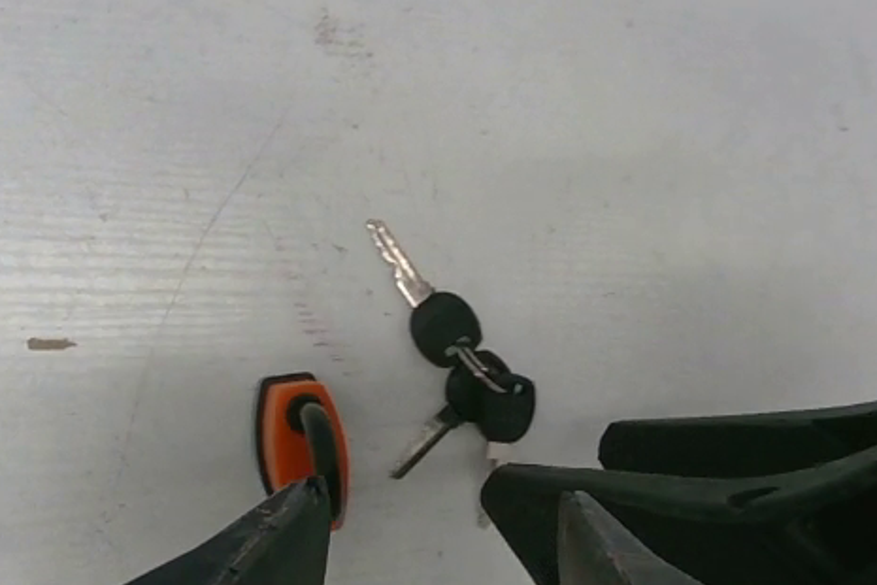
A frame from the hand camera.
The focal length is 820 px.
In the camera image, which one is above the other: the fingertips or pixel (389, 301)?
pixel (389, 301)

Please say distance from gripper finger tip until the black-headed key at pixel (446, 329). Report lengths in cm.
13 centimetres

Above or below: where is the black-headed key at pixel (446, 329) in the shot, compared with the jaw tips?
above

